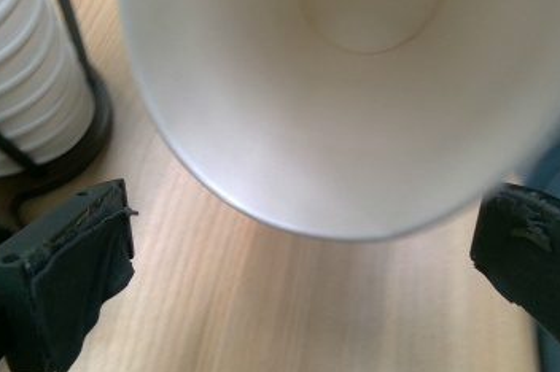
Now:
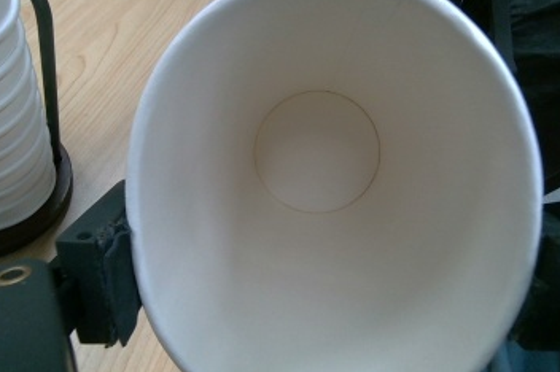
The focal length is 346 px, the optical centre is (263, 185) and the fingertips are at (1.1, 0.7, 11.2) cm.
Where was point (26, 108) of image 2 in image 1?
[36, 18]
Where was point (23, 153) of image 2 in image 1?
[48, 72]
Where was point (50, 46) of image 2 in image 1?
out of view
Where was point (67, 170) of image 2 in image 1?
[104, 93]
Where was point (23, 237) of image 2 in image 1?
[73, 167]
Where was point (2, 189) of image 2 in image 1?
[37, 117]
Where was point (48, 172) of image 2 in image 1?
[83, 95]
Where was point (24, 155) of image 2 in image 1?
[50, 74]
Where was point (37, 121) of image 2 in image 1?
[54, 34]
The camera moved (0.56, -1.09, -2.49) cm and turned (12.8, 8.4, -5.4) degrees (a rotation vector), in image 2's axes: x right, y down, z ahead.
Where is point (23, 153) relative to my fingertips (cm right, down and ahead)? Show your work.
In image 1: (48, 72)
Lens distortion: small
Corrected for the turn = (48, 72) rotated by (-12.8, -8.4, 5.4) degrees = (-6, 123)
Disparity in y = 123 - 153 = -30 px
Pixels from centre = 123 - 185 = -62 px
Depth = (focal length * move down - pixels from centre * move ahead) / disparity = (346 * (-1.09) - (-62) * (-2.49)) / (-30) = (-377.14 - 154.38) / (-30) = -531.52 / (-30) = 17.7 cm
Right of the camera ≈ -12.5 cm
Down from the camera ≈ -1.7 cm
From the fingertips = (right, down, depth) - fingertips = (-12.5, -1.7, 17.7) - (1.1, 0.7, 11.2) = (-13.6, -2.4, 6.5) cm
Between the fingers? no
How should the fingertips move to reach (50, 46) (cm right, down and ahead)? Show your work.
In image 1: out of view, so can't triangulate
Depth by eye ≈ 16.8 cm
Right of the camera ≈ -10.5 cm
Down from the camera ≈ -6.8 cm
From the fingertips = (right, down, depth) - fingertips = (-10.5, -6.8, 16.8) - (1.1, 0.7, 11.2) = (-11.6, -7.5, 5.6) cm
Between the fingers? no
